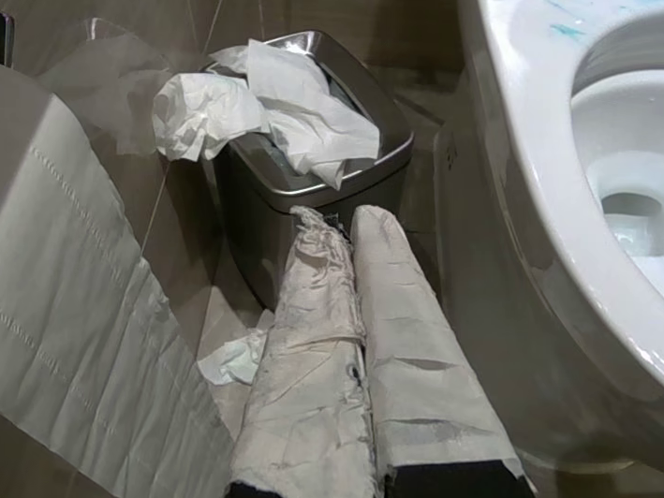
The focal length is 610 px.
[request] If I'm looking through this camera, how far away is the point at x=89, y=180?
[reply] About 226 mm
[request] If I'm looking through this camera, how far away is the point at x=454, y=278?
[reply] About 853 mm
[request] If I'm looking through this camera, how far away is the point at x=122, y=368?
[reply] About 281 mm
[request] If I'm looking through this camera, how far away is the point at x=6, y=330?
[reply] About 182 mm
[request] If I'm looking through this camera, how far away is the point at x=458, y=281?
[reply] About 831 mm
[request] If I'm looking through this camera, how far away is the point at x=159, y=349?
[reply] About 333 mm
